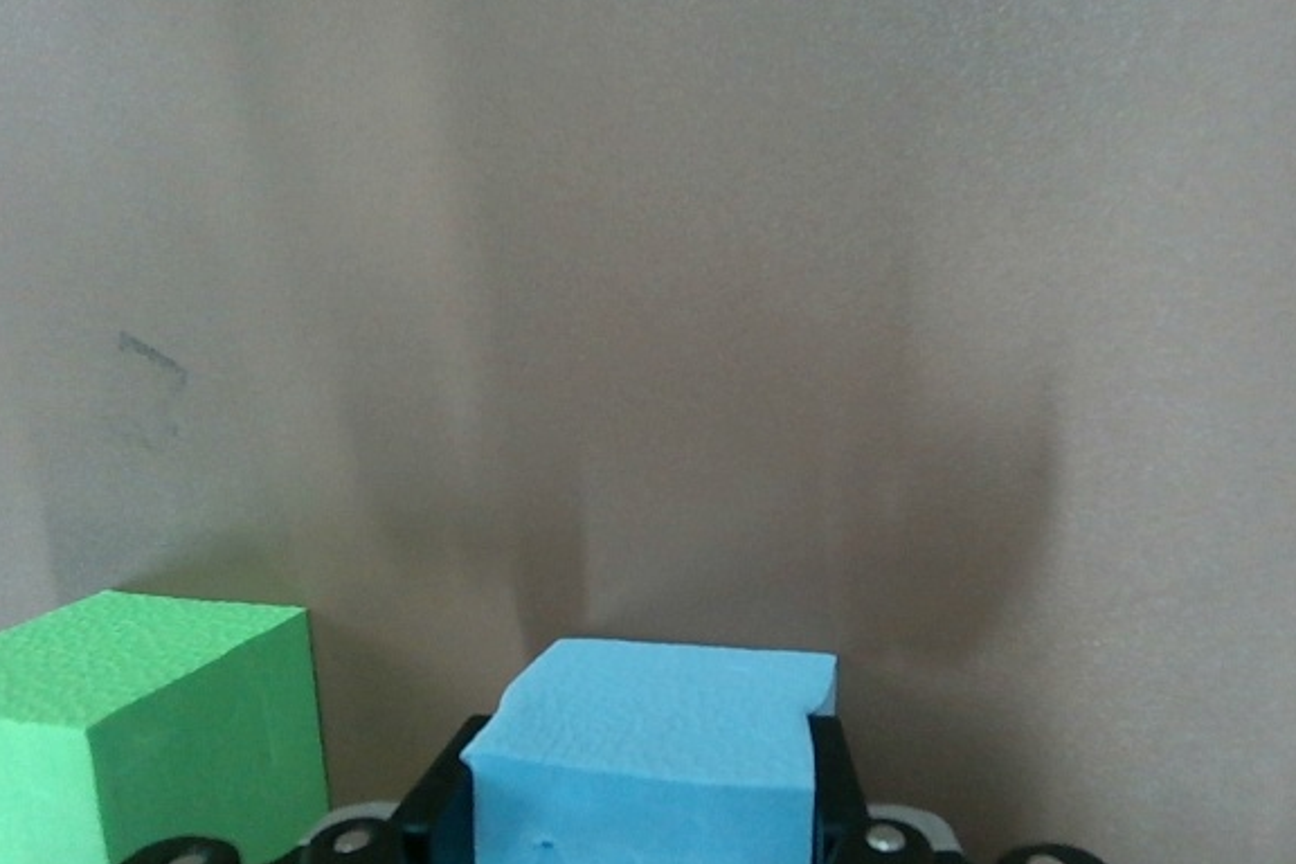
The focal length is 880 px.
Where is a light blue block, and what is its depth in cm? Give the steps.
Position in the image: (640, 768)
Edges: (476, 813), (813, 833)
Apparent span = sqrt((813 - 476)**2 + (833 - 813)**2) = 338 px
Actual span ~ 5.2 cm
Depth = focal length * actual span / apparent span = 880 * 5.2 / 338 = 13.5 cm
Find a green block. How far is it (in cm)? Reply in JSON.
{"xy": [145, 721], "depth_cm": 16.4}
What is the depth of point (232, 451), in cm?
20.4
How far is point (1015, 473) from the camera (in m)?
0.16
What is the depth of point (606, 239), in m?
0.17
